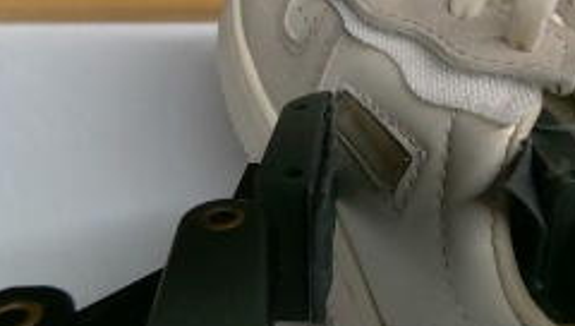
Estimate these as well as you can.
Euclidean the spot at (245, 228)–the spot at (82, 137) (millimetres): 134
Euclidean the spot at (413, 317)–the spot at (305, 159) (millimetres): 35
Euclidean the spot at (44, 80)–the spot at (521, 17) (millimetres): 167
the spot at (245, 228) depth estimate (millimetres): 69
